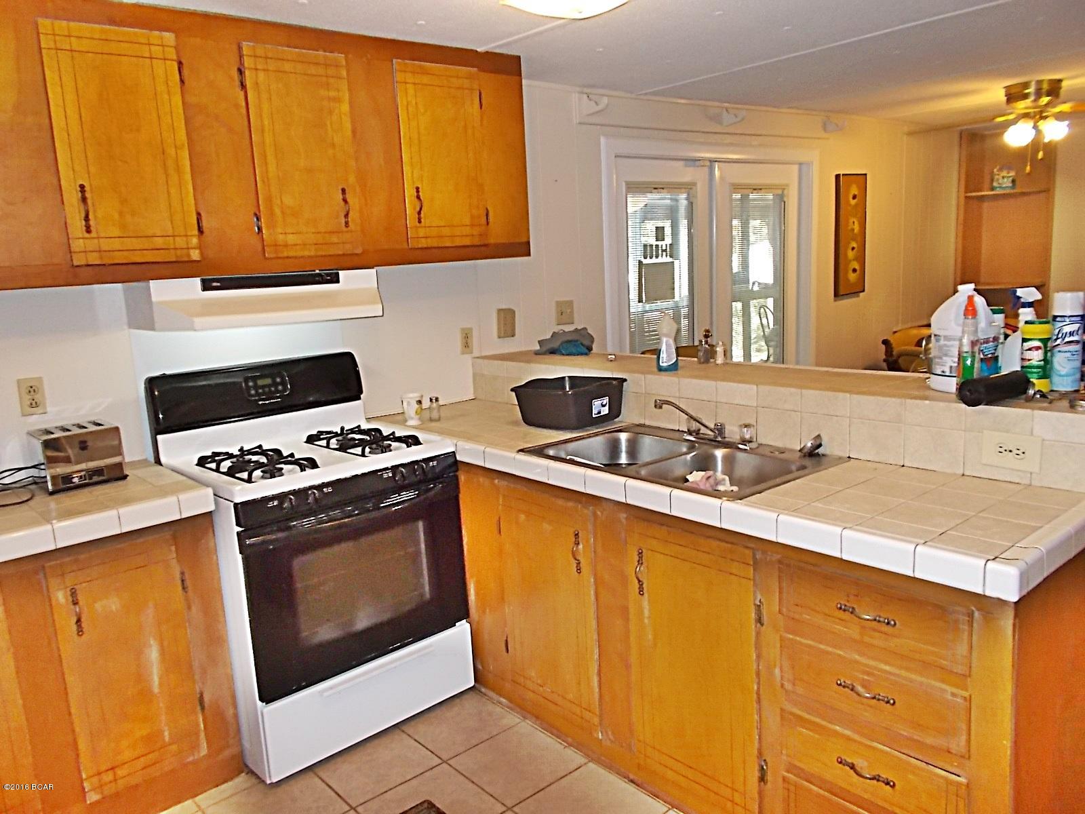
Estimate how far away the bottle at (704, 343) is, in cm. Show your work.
Edge pixels: (706, 327), (703, 364)
Actual size ≈ 13.7 cm
Apparent size = √((706 - 703)² + (364 - 327)²) = 37 px
Focal length ≈ 810 px
Distance from the camera = focal length · actual size / apparent size = 810 · 13.7 / 37 = 299.9 cm
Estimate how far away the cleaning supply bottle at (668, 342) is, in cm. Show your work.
Edge pixels: (667, 312), (667, 371)
Actual size ≈ 21.2 cm
Apparent size = 371 - 312 = 59 px
Distance from the camera = focal length · actual size / apparent size = 810 · 21.2 / 59 = 291.1 cm
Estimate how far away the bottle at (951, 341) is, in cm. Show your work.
Edge pixels: (958, 285), (953, 393)
Actual size ≈ 30.1 cm
Apparent size = √((958 - 953)² + (393 - 285)²) = 108 px
Distance from the camera = focal length · actual size / apparent size = 810 · 30.1 / 108 = 225.8 cm
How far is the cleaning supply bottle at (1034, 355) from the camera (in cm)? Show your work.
Edge pixels: (1037, 319), (1036, 391)
Actual size ≈ 18.1 cm
Apparent size = √((1037 - 1036)² + (391 - 319)²) = 72 px
Distance from the camera = focal length · actual size / apparent size = 810 · 18.1 / 72 = 203.6 cm
